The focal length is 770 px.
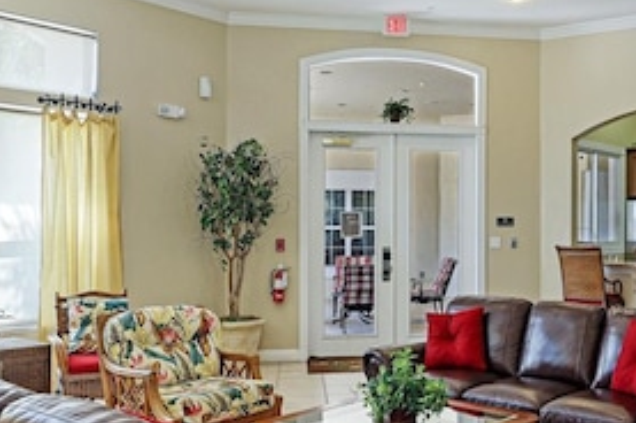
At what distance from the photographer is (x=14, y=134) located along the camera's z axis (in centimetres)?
640

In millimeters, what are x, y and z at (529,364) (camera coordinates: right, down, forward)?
(1302, 944, 4598)

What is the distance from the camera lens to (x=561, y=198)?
760cm

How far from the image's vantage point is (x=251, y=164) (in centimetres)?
732

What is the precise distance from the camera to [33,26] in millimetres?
6494

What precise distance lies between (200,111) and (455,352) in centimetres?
376

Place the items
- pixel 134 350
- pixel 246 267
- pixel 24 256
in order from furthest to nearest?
pixel 246 267 → pixel 24 256 → pixel 134 350

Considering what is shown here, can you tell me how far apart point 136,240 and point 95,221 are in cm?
49

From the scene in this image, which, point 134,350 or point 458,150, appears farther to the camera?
point 458,150

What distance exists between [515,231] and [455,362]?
323 cm

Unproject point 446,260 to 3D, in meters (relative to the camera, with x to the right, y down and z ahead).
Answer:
(1.36, 0.52, 8.00)

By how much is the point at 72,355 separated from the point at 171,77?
9.26 ft

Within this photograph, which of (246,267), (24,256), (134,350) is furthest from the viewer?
(246,267)

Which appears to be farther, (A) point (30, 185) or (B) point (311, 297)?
(B) point (311, 297)

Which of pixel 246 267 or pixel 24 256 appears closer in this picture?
pixel 24 256

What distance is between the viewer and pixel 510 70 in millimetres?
7790

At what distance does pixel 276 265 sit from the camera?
25.1ft

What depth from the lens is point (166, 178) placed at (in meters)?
7.21

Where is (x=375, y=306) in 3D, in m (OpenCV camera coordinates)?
(0.61, 0.98, 7.91)

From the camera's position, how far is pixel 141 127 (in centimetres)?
705

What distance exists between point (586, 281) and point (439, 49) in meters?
2.80

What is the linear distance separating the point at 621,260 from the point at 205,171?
4283 millimetres

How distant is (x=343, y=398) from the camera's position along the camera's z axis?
19.6 feet
